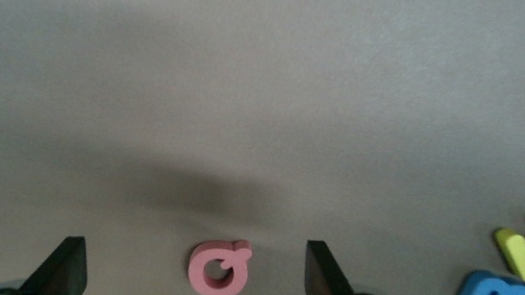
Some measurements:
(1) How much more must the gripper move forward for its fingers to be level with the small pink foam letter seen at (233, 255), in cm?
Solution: Roughly 3.8cm
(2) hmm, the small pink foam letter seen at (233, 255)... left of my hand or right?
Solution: Right
